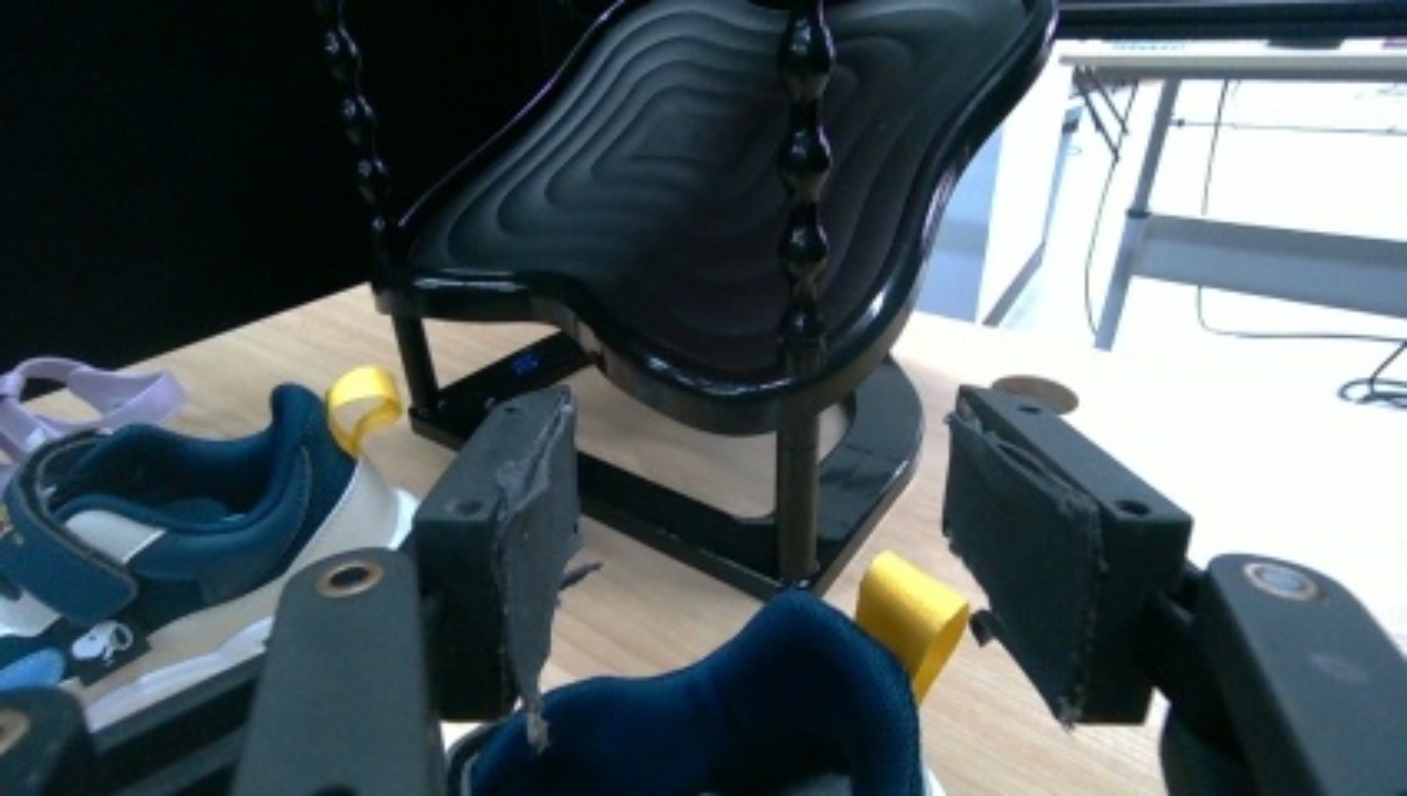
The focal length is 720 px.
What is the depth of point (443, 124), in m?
1.424
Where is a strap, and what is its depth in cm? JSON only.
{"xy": [910, 611], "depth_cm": 14.6}
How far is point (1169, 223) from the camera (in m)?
1.468
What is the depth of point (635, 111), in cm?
40.4
